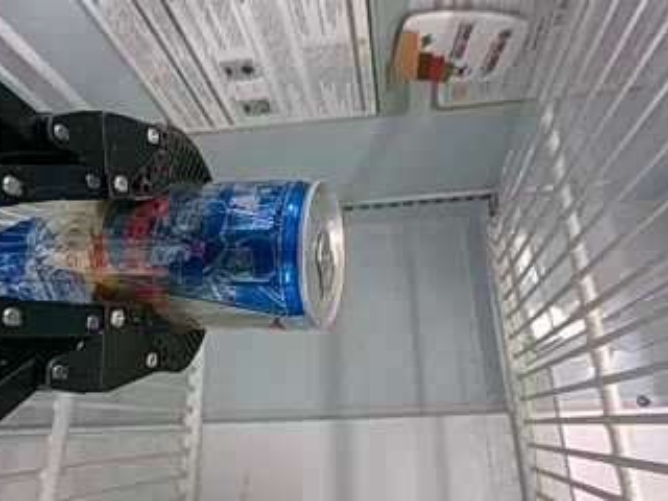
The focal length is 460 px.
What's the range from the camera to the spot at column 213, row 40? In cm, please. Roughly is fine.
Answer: 25
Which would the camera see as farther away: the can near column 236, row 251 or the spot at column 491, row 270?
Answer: spot at column 491, row 270
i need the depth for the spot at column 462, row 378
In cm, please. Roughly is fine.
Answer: 40
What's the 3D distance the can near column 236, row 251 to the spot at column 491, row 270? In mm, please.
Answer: 321
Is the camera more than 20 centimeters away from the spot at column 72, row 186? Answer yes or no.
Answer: no
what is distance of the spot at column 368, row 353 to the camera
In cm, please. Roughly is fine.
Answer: 42
